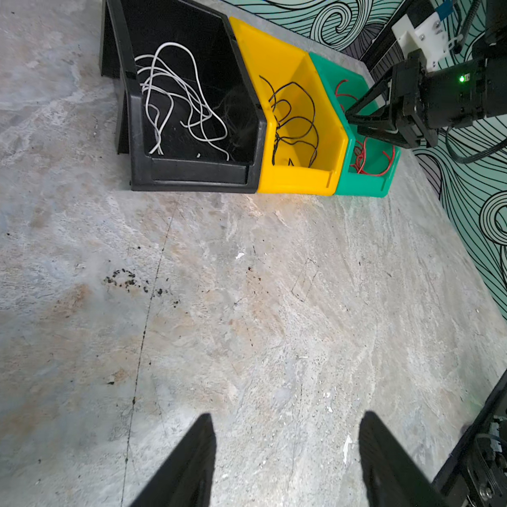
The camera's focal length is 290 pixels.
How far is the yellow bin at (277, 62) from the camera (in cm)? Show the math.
Real size ≈ 18.7 cm
Opposite edges: (282, 41), (307, 193)
Apparent size = √((307 - 282)² + (193 - 41)²) = 154 px
Depth = focal length × real size / apparent size = 290 × 18.7 / 154 = 35.2 cm
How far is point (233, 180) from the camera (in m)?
0.286
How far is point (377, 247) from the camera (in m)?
0.440
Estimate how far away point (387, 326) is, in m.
0.379
